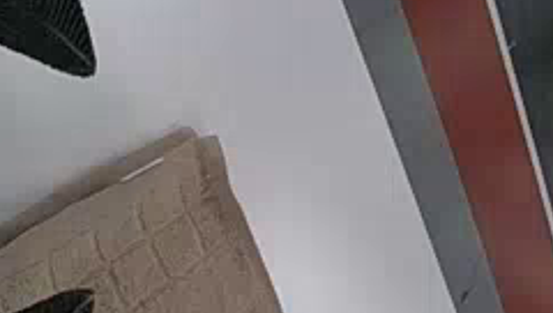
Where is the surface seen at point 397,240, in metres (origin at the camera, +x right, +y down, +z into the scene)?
(0.114, 0.080, 0.466)

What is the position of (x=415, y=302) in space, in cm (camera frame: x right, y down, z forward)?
(13.5, 14.3, 47.6)

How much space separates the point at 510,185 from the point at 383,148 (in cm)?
242.9

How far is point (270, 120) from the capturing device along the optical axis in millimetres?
373

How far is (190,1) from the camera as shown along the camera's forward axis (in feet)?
1.101

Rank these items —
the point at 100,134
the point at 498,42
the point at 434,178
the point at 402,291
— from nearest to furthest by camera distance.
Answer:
the point at 100,134
the point at 402,291
the point at 434,178
the point at 498,42

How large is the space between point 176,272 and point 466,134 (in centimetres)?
223.8

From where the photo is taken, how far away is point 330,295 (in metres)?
0.396

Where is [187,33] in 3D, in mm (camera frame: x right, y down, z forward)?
(-58, -80, 332)

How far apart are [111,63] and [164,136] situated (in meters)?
0.053

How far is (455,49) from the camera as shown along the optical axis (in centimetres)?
232.1

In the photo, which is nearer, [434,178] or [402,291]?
[402,291]

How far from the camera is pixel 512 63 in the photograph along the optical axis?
2.784 meters

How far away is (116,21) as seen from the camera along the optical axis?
0.298 metres

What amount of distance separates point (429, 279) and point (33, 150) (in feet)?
1.281

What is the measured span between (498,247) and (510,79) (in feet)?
3.113

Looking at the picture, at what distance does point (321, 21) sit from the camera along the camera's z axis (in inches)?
16.67

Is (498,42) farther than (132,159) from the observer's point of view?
Yes

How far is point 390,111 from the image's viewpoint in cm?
189.8

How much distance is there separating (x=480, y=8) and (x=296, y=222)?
2.550 m

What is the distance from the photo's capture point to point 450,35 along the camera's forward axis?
2311 mm

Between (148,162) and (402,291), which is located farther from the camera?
(402,291)

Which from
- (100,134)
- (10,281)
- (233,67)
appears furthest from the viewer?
(233,67)
